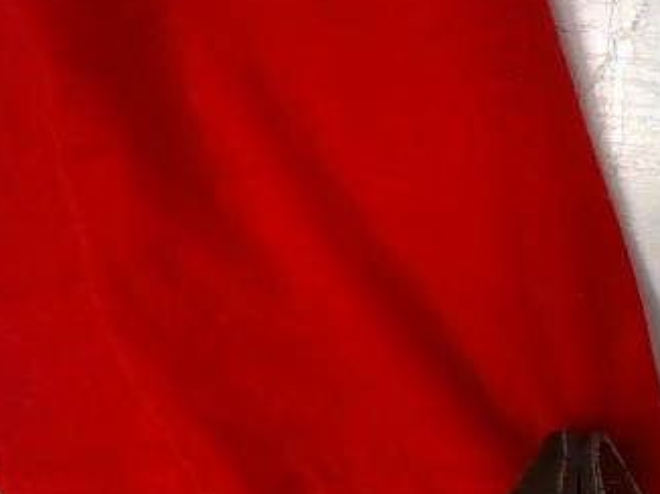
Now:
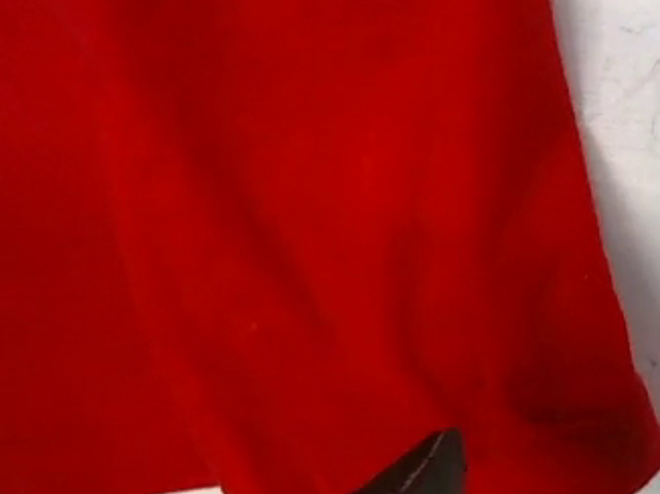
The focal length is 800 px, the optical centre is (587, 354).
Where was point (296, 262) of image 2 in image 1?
[243, 282]
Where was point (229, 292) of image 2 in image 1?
[185, 310]
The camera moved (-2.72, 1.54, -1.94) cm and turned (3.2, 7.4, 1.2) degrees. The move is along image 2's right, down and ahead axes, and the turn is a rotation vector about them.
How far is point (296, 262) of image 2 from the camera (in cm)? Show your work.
In image 1: (243, 282)
Lens distortion: small
Without the rotation = (243, 282) rotated by (-3.2, -7.4, -1.2) degrees = (113, 332)
Parallax in x = 113 - 296 = -183 px
Pixels from centre = 113 - 587 = -474 px
Depth = (focal length * move right - pixels from centre * move ahead) / parallax = (800 * (-2.72) - (-474) * (-1.94)) / (-183) = (-2176 - 919.56) / (-183) = -3095.56 / (-183) = 16.9 cm
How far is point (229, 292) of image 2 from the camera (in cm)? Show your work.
In image 1: (185, 310)
Lens distortion: small
Without the rotation = (185, 310) rotated by (-3.2, -7.4, -1.2) degrees = (46, 363)
Parallax in x = 46 - 229 = -183 px
Pixels from centre = 46 - 587 = -541 px
Depth = (focal length * move right - pixels from centre * move ahead) / parallax = (800 * (-2.72) - (-541) * (-1.94)) / (-183) = (-2176 - 1049.54) / (-183) = -3225.54 / (-183) = 17.6 cm
